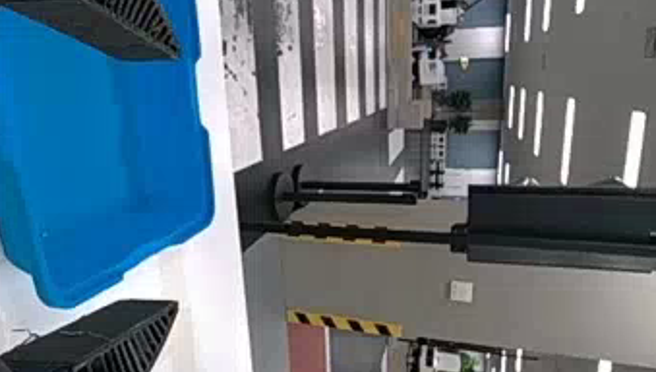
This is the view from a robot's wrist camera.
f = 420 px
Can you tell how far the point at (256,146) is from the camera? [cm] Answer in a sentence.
Looking through the camera, the point at (256,146) is about 245.1 cm away.
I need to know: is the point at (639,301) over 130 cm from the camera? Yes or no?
Yes
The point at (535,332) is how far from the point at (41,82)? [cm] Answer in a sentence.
The straight-line distance between the point at (41,82) and the point at (535,332) is 270.1 cm.
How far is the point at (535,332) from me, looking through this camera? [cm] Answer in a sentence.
The distance from the camera to the point at (535,332) is 243.6 cm.
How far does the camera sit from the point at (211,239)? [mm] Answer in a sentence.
Looking through the camera, the point at (211,239) is about 659 mm away.
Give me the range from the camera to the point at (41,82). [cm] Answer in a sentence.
Measured from the camera, the point at (41,82) is 38.5 cm away.
